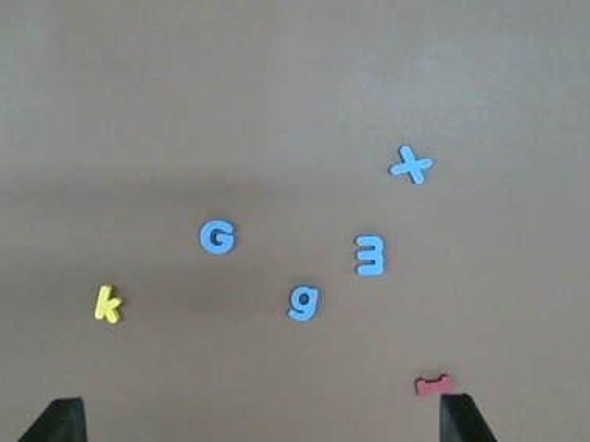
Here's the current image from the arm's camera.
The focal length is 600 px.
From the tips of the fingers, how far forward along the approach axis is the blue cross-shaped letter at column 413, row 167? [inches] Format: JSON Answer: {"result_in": 15.4}
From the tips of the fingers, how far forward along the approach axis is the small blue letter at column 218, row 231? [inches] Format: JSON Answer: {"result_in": 15.7}
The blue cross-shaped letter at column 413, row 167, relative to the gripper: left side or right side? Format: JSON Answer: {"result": "right"}
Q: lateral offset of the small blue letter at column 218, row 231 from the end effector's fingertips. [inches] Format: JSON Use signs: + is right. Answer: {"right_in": -2.5}
